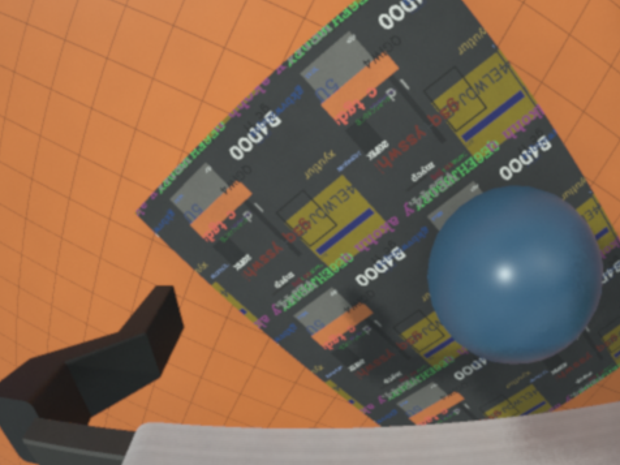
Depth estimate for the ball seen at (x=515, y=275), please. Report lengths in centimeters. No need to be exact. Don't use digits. eleven centimetres
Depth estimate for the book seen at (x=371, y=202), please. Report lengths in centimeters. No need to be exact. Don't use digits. sixteen centimetres
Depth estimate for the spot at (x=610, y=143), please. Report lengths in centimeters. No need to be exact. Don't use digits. sixteen centimetres
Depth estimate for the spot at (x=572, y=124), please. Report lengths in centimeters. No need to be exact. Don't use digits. fifteen centimetres
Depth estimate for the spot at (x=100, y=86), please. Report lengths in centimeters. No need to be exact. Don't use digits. seventeen centimetres
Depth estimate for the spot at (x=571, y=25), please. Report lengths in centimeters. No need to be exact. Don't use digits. fourteen centimetres
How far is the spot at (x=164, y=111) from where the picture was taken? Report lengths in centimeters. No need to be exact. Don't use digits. seventeen centimetres
